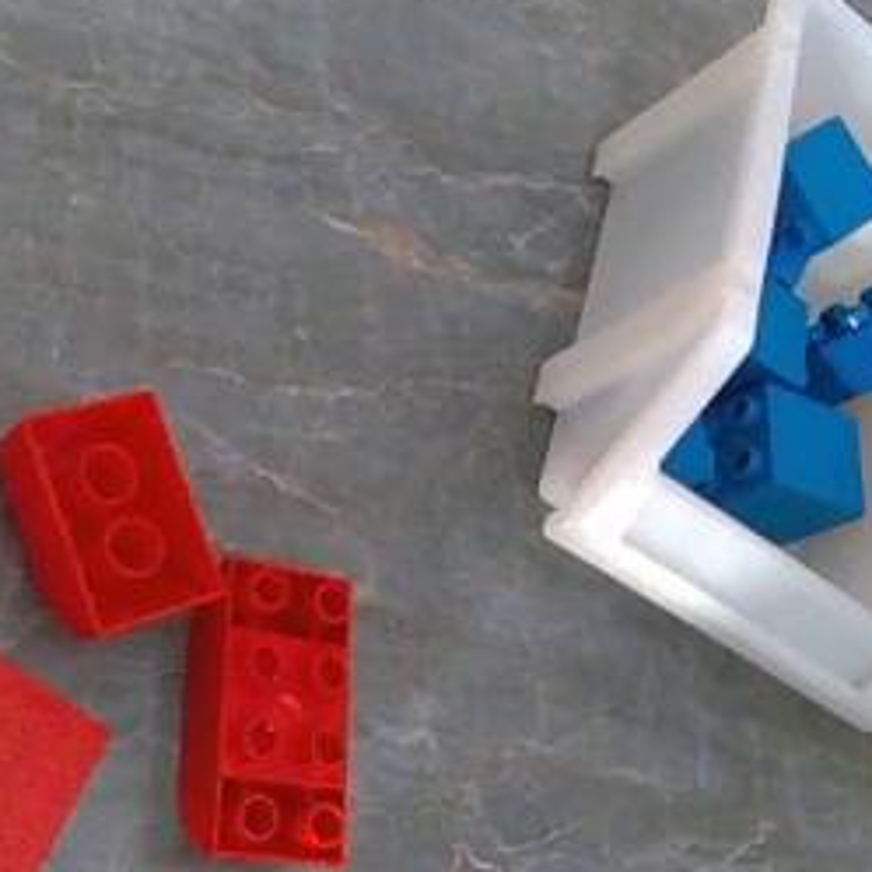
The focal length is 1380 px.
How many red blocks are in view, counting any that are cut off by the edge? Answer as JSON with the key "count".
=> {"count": 3}
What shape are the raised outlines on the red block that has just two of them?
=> They are round, like rings.
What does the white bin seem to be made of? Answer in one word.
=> Plastic
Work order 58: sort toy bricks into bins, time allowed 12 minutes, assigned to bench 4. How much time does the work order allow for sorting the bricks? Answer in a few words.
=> 12 minutes
